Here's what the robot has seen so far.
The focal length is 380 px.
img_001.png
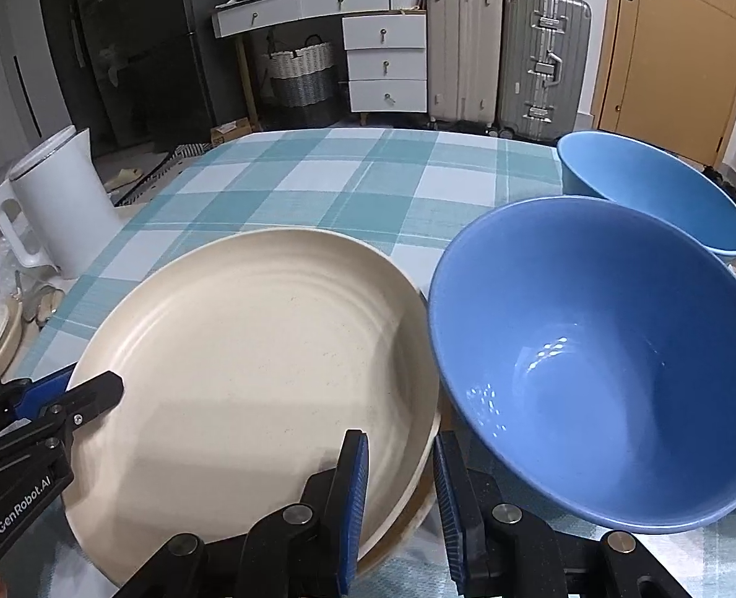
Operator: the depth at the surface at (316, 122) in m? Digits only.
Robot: 1.885
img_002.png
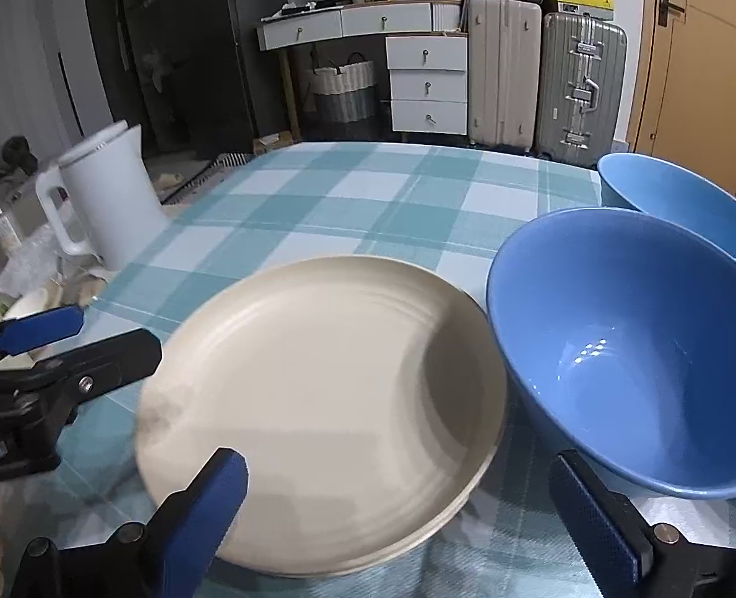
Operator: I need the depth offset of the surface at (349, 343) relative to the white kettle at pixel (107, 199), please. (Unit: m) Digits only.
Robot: -0.258
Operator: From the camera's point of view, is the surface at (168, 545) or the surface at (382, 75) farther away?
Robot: surface at (382, 75)
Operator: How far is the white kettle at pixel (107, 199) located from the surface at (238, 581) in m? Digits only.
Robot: 0.614
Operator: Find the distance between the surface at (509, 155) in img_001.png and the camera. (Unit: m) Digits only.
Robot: 0.444
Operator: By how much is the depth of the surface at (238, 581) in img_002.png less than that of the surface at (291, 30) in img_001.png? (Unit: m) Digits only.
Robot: 1.491
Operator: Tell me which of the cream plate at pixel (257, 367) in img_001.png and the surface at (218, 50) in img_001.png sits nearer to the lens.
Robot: cream plate at pixel (257, 367) in img_001.png
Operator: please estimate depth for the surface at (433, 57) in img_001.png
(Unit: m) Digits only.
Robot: 1.475
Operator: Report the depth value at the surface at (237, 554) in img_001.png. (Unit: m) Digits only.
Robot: 0.063
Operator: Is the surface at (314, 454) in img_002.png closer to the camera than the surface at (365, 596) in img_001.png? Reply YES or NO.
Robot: NO.
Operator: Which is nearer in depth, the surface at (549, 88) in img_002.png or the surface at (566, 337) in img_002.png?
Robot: surface at (566, 337) in img_002.png
